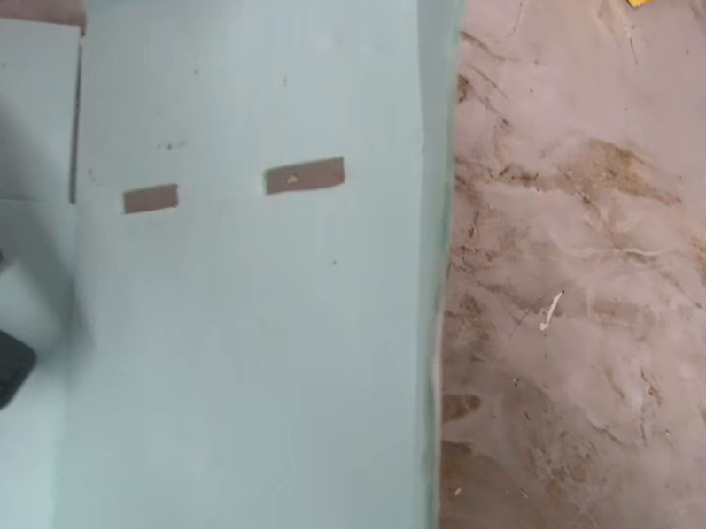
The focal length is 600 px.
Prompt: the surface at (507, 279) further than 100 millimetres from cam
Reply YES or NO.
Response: YES

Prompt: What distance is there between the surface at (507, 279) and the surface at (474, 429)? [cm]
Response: ~5.6 centimetres

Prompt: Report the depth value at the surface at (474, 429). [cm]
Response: I'd estimate 20.8 centimetres.

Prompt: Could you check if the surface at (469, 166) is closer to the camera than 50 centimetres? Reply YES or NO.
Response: YES

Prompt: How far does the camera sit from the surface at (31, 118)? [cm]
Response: Roughly 16.8 centimetres from the viewpoint.

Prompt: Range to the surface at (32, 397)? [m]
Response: Close to 0.149 metres.

